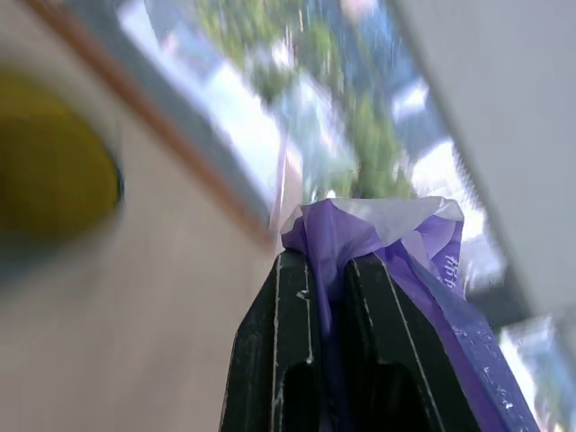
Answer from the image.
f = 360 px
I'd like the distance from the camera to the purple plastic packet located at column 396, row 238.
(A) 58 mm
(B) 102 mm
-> B
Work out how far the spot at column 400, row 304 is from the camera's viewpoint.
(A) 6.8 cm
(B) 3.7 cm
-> A
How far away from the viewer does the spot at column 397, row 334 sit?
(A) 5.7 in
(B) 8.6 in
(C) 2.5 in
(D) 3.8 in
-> C
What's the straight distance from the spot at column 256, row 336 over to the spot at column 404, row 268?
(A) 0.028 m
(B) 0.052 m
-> B
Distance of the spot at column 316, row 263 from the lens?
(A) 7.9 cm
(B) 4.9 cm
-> A
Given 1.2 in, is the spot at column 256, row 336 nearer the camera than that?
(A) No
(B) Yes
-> A
